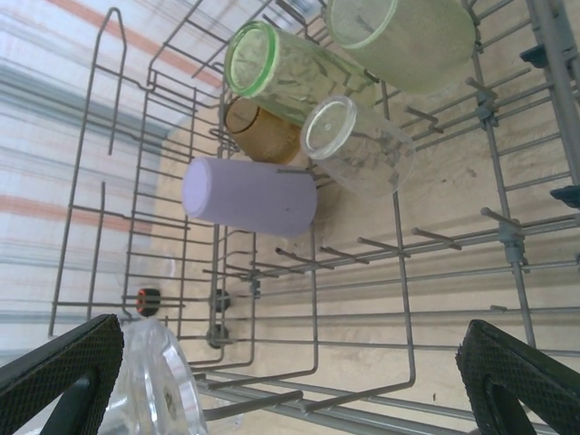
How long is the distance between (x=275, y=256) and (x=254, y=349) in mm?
127

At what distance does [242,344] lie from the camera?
512 millimetres

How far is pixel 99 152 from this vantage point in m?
0.881

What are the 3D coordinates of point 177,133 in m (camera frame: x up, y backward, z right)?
(0.202, -0.881, -0.274)

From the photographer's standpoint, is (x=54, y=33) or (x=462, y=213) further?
(x=54, y=33)

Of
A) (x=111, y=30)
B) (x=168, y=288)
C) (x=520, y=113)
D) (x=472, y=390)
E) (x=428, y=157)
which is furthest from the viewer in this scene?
(x=168, y=288)

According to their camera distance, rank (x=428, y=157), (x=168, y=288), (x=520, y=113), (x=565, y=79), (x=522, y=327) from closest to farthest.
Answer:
(x=565, y=79) < (x=522, y=327) < (x=520, y=113) < (x=428, y=157) < (x=168, y=288)

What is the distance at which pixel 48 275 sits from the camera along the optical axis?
761 mm

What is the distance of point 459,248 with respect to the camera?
10.85 inches

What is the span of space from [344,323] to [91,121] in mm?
811

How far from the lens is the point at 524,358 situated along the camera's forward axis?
7.3 cm

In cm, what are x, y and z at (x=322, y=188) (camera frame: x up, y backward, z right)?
(3.4, -45.6, 4.4)

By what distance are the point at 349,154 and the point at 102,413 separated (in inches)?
9.33

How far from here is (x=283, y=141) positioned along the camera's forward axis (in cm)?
41.3

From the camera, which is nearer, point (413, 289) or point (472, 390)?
point (472, 390)

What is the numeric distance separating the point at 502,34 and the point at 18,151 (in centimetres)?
90.3

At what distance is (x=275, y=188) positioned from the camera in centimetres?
36.8

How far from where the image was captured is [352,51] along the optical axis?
0.251 metres

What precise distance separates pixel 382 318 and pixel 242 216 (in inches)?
6.81

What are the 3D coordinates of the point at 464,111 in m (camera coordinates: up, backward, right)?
(0.098, -0.333, 0.166)

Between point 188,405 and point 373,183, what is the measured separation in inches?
9.10

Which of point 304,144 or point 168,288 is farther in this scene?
point 168,288

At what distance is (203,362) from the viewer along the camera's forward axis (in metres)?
0.570
